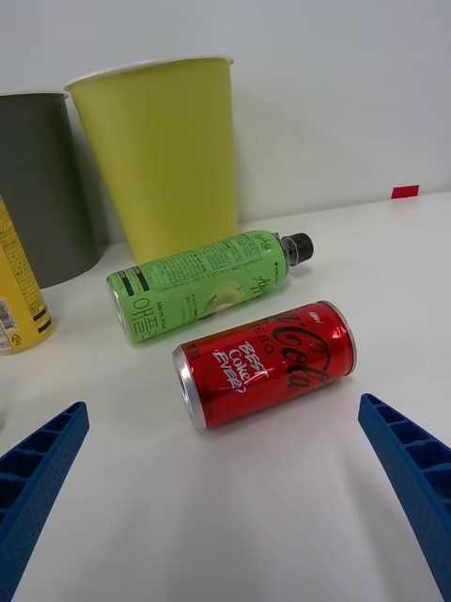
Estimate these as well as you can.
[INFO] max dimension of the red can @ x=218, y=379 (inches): 4.2
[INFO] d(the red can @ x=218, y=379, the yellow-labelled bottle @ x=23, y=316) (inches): 9.1
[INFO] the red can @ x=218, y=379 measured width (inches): 2.0
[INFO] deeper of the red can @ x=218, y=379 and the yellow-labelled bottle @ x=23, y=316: yellow-labelled bottle
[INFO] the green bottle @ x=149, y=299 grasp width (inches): 2.3
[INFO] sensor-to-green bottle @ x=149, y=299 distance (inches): 11.9
